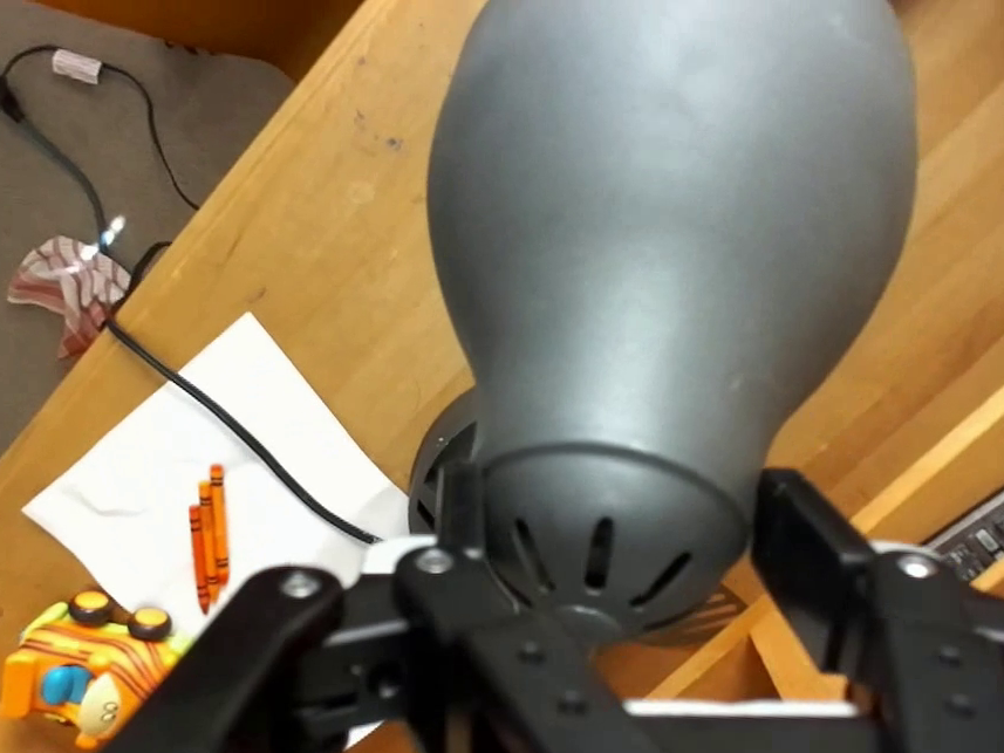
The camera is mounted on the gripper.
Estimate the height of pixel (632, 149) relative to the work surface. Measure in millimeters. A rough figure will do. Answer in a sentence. It's 374 mm up.
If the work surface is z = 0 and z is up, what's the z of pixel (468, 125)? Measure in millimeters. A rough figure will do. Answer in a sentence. Its height is 349 mm.
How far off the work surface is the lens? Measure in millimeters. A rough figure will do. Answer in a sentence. It's 545 mm up.
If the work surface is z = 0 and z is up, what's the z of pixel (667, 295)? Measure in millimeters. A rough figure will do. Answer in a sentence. Its height is 384 mm.
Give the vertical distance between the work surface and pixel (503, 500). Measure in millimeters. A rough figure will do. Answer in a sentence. Its height is 398 mm.
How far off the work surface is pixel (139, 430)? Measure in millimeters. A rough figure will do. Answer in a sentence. It's 0 mm up.
